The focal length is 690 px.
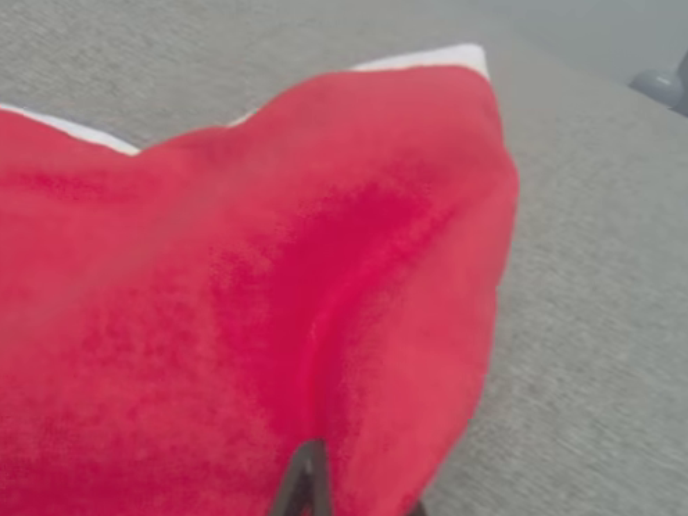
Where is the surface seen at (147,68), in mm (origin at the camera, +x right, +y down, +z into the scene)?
(-64, -61, 228)

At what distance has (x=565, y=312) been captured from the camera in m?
0.18

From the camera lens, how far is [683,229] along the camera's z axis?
225mm

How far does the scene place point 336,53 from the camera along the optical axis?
0.849 ft

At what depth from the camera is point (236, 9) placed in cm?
26.8

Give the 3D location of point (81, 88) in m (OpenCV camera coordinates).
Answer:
(-0.081, -0.052, 0.215)

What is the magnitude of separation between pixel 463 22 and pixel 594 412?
7.62 inches

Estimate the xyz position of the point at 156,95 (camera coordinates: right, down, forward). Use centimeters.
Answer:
(-5.9, -5.0, 21.8)

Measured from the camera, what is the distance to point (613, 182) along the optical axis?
0.24 m

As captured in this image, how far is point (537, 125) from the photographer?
0.25 meters

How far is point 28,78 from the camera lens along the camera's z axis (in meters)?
0.21

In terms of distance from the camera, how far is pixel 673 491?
0.498 ft

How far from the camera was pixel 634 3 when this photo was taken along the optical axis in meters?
0.50
